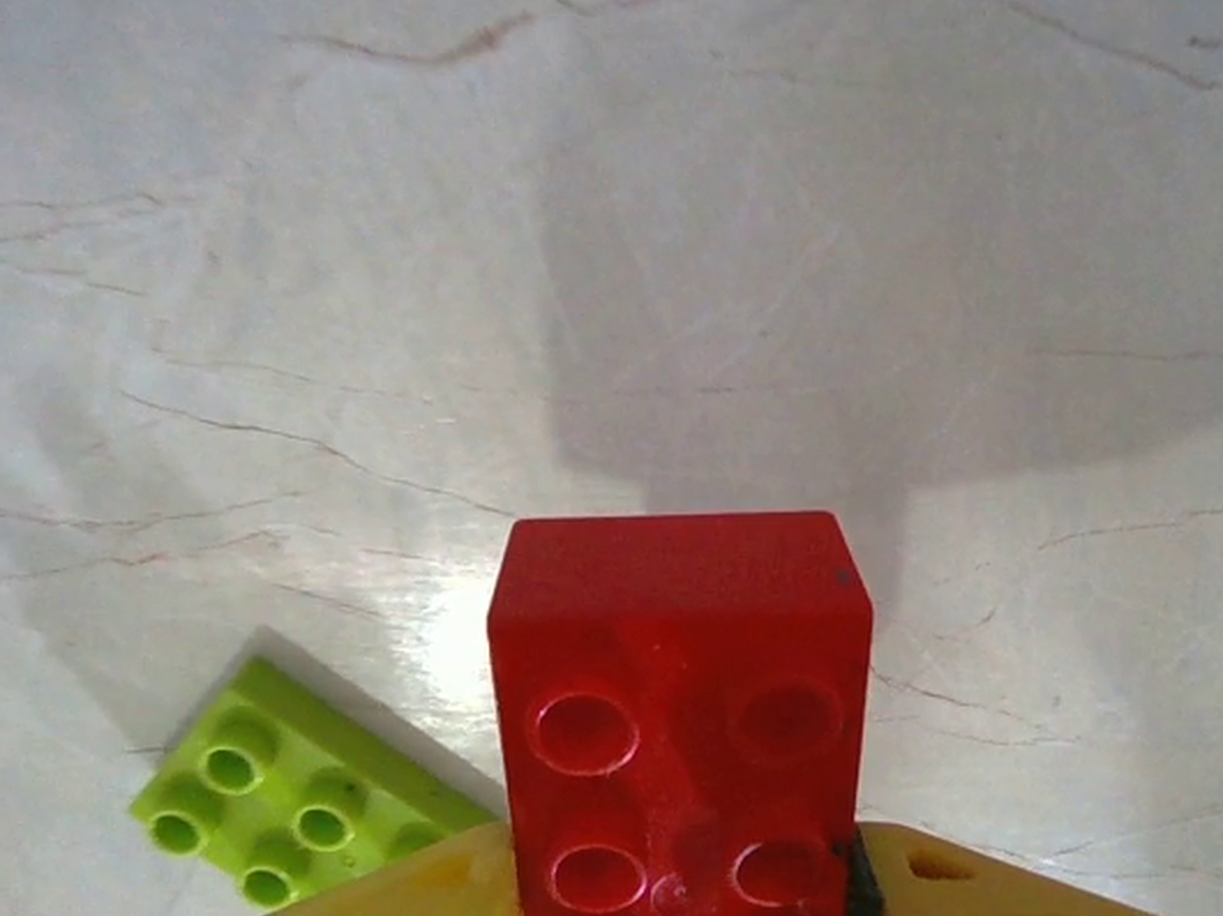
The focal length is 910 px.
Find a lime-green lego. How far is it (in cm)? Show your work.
Location: (289, 797)
Opposite edges: (252, 898), (366, 730)
Span in the image = √((366 - 252)² + (898 - 730)²) = 203 px
Physical span ≈ 3.2 cm
Distance = focal length · physical span / span in the image = 910 · 3.2 / 203 = 14.3 cm
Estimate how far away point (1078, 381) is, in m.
0.12
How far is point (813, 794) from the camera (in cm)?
7.9
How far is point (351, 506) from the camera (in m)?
0.13
